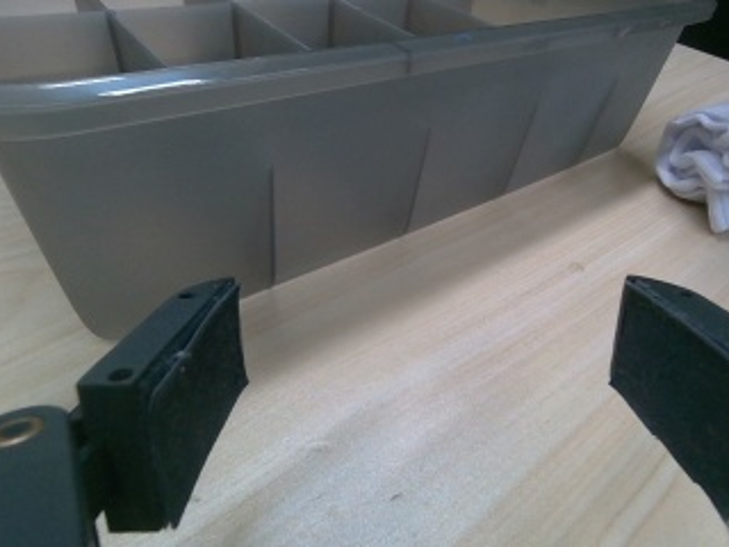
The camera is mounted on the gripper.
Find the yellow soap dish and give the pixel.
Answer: Can't see any yellow soap dish.
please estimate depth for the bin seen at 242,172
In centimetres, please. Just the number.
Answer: 13.2
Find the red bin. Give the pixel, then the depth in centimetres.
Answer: No red bin visible.
